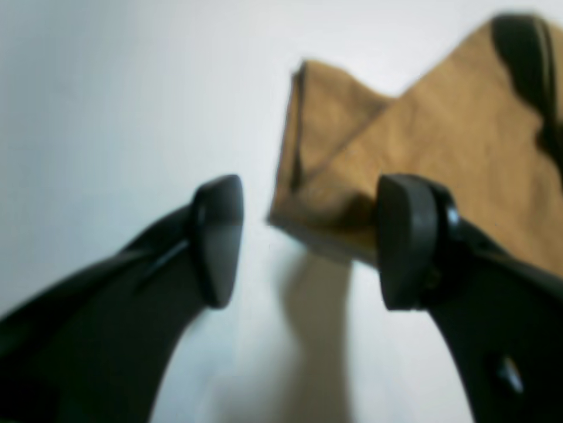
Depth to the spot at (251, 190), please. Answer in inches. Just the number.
5.5

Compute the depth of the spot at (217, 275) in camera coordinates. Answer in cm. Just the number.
9.5

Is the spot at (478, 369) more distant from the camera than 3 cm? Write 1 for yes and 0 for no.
1

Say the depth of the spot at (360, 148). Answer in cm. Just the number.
13.8

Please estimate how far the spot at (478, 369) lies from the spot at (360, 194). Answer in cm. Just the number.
7.7

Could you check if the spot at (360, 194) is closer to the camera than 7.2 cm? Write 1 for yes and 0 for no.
0

